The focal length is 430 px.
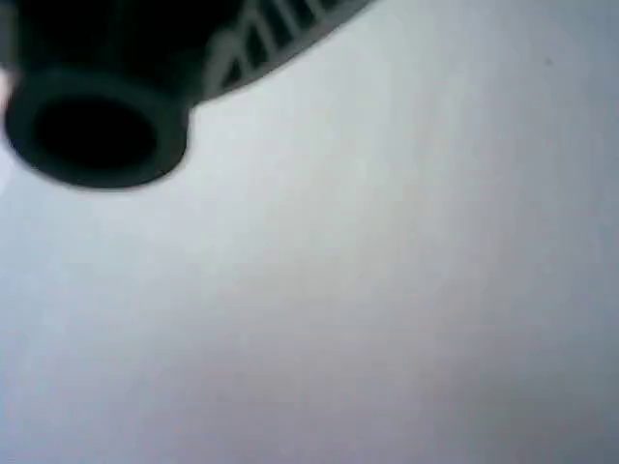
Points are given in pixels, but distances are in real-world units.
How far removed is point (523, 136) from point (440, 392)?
0.445 ft

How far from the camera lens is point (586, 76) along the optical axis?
214 millimetres

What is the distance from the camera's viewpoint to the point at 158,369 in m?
0.22

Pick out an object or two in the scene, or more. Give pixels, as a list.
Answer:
- black sleeve [98,130]

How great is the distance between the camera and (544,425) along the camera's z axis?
0.755ft

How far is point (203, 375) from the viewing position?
22.0cm

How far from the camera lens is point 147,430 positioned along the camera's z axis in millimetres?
221

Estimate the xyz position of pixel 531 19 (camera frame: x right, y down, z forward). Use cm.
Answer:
(10.2, -10.2, 21.0)

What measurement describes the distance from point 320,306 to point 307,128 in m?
0.09

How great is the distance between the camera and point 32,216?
20.9 centimetres

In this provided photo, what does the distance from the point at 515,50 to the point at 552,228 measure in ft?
0.29

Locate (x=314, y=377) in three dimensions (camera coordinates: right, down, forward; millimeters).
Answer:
(-3, 74, 223)

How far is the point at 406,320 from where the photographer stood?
0.726 ft

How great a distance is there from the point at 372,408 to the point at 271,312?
72 millimetres

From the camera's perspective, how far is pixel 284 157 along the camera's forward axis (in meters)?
0.21
